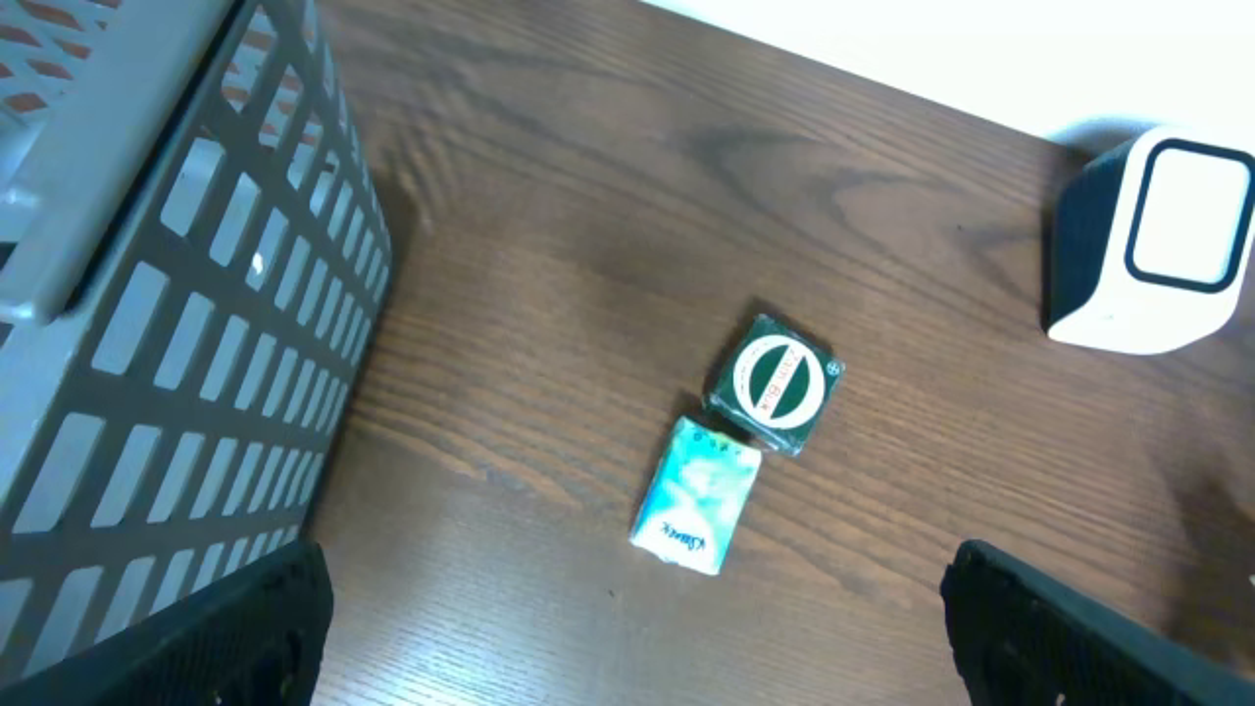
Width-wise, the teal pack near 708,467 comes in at 5 cm.
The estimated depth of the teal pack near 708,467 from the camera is 35 cm.
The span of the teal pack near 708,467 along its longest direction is 7 cm.
